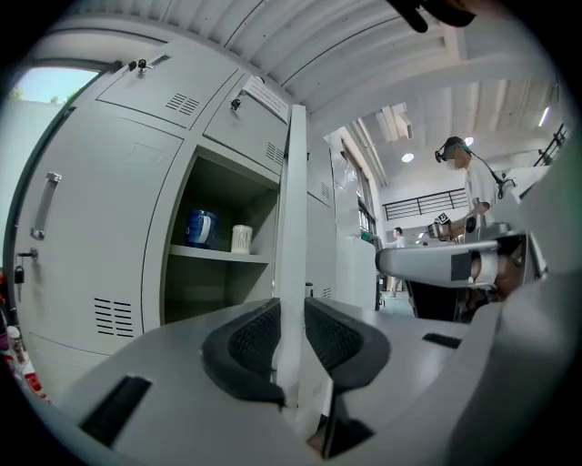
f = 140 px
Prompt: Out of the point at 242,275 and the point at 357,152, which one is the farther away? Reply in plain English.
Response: My answer is the point at 357,152.

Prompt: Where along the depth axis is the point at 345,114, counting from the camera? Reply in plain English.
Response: The depth is 43.7 in.

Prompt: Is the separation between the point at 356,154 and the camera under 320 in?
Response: yes

